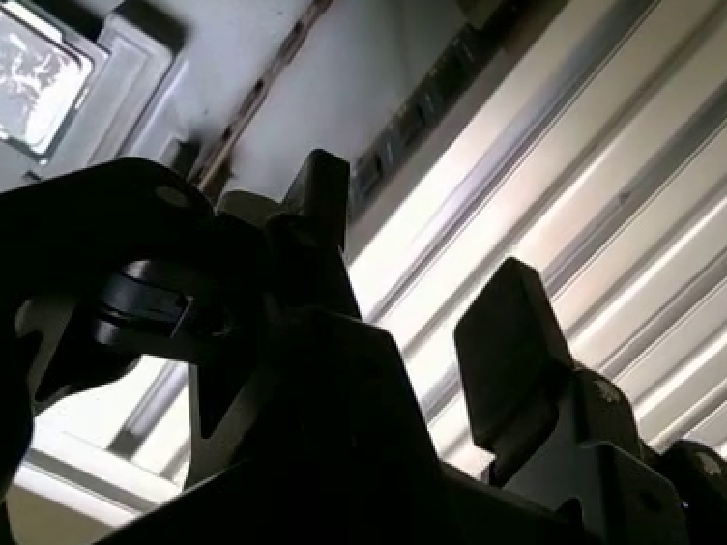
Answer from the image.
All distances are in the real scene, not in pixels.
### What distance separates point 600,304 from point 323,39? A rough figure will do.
It comes to 5 inches.

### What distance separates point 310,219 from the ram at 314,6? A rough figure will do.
It comes to 3 inches.

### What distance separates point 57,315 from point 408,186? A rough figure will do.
It comes to 5 inches.

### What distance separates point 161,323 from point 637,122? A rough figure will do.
It comes to 6 inches.

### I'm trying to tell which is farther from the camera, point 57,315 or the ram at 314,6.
The farther one is the ram at 314,6.

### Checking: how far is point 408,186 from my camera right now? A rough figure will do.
8 inches.

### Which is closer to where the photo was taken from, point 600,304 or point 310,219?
Point 310,219 is closer to the camera.

